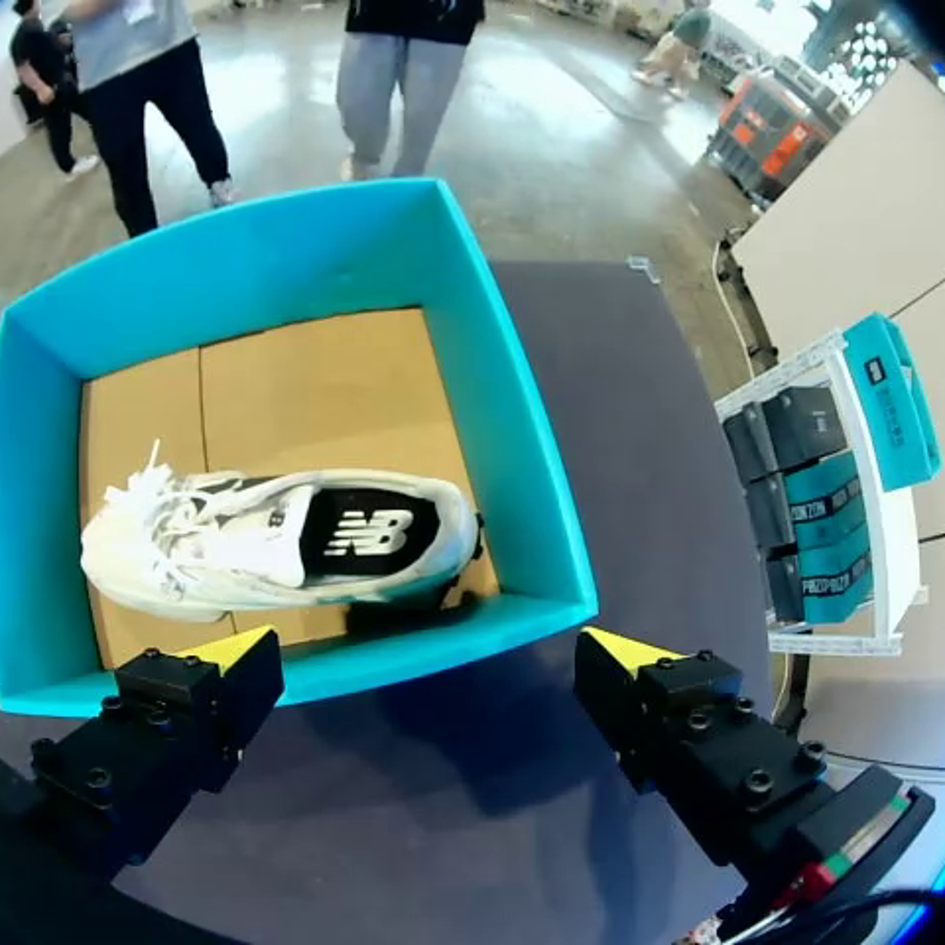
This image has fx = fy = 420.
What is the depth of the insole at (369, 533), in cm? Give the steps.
Physical span ≈ 4.7 cm
Endpoints: (369, 489), (369, 575)
Span in the image = 575 - 489 = 86 px
Depth = focal length · physical span / span in the image = 420 · 4.7 / 86 = 23.0 cm
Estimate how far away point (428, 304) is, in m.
0.334
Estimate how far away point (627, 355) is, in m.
0.394
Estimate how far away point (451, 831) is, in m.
0.265
